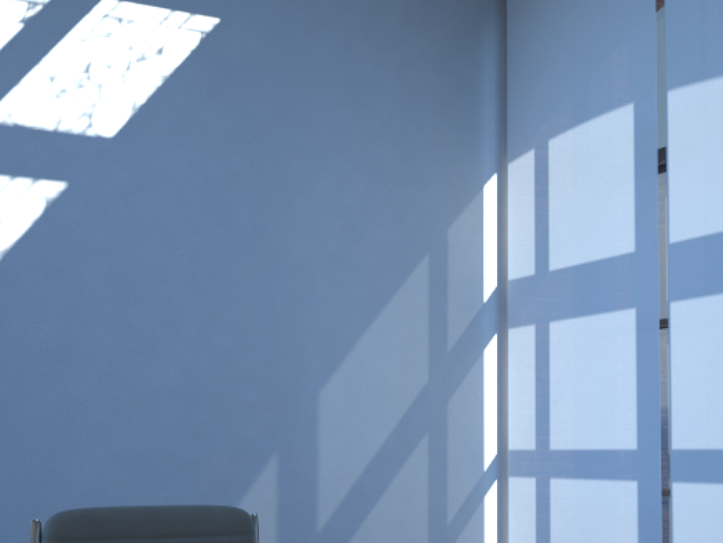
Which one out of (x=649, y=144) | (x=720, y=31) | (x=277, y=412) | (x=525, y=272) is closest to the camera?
(x=720, y=31)

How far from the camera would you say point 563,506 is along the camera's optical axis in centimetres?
566

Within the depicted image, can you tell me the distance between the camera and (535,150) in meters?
6.13

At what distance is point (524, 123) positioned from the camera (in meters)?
6.24

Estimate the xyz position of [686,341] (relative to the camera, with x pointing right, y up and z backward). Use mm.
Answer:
(1343, -285, -4961)

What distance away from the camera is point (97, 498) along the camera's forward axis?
5337 millimetres

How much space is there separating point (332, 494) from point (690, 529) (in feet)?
5.80

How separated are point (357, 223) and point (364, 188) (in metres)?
0.19

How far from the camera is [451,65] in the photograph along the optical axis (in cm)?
641

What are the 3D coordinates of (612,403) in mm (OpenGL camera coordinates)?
(1123, -588, -5384)

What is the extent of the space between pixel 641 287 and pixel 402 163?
151 cm

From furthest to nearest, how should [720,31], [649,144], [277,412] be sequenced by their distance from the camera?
[277,412] → [649,144] → [720,31]

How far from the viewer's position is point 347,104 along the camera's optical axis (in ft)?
20.1

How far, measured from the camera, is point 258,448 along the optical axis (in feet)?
18.6

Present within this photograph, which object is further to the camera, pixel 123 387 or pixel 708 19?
pixel 123 387

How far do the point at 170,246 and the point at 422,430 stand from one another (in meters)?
1.54

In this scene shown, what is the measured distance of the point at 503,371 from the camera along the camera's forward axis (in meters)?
6.31

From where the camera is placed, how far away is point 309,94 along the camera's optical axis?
6.03 m

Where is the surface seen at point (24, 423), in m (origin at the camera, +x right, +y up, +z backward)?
(-1.43, -0.65, -5.26)

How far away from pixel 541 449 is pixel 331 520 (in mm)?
1075

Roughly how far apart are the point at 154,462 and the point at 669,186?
8.39 ft

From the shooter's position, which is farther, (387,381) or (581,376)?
(387,381)

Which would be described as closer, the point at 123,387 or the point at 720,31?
the point at 720,31
